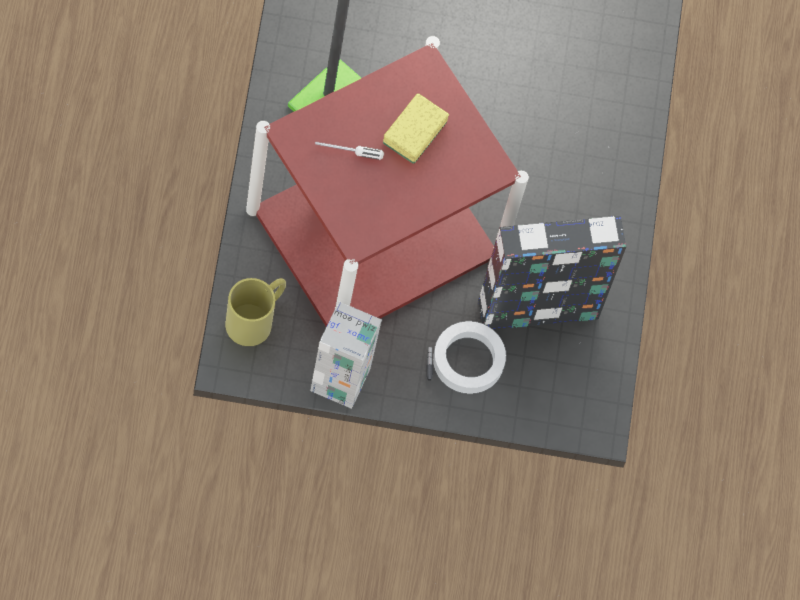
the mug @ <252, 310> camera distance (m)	5.16
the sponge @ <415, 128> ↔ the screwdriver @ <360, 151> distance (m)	0.09
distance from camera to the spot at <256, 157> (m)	5.03
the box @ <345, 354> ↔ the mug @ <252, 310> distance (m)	0.27
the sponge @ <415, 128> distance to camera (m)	4.94
